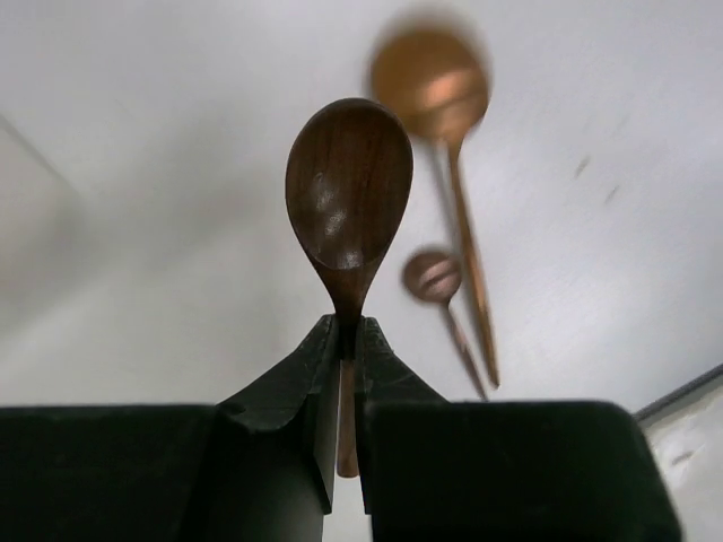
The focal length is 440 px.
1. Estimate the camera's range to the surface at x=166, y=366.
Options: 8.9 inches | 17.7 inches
8.9 inches
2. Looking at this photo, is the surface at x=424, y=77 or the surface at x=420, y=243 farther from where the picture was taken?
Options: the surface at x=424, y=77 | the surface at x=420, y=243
the surface at x=420, y=243
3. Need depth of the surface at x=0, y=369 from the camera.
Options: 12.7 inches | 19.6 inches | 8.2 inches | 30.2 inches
8.2 inches
